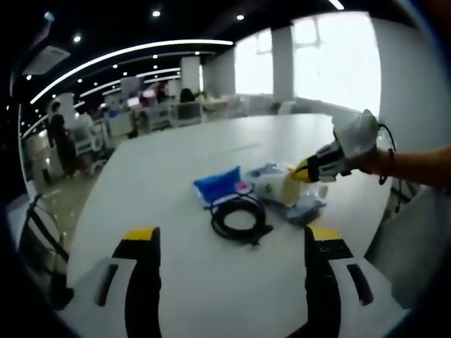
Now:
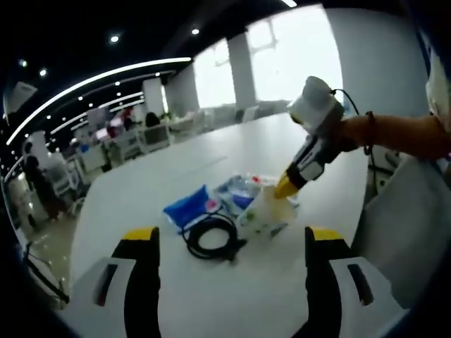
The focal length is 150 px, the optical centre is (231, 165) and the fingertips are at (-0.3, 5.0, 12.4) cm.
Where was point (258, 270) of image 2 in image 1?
[278, 259]
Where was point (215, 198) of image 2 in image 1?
[246, 181]
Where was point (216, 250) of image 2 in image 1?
[241, 231]
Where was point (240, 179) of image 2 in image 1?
[275, 168]
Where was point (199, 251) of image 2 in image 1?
[223, 229]
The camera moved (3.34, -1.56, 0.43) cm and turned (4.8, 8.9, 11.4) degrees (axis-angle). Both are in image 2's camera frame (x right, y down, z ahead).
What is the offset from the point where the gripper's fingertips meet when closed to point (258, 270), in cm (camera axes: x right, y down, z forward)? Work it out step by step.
Match in image 1: (278, 259)
Lens distortion: too large to triangulate
Estimated depth ≈ 19.7 cm
Right of the camera ≈ 4.4 cm
Down from the camera ≈ 17.2 cm
Offset = (right, down, depth) - fingertips = (4.4, 17.2, 19.7) - (-0.3, 5.0, 12.4) = (4.7, 12.2, 7.3) cm
Between the fingers? no
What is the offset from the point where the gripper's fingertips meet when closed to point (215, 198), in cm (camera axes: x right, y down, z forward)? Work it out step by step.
Match in image 1: (246, 181)
Lens distortion: too large to triangulate
Estimated depth ≈ 38.7 cm
Right of the camera ≈ -4.3 cm
Down from the camera ≈ 8.9 cm
Offset = (right, down, depth) - fingertips = (-4.3, 8.9, 38.7) - (-0.3, 5.0, 12.4) = (-4.0, 3.9, 26.3) cm
Between the fingers? no
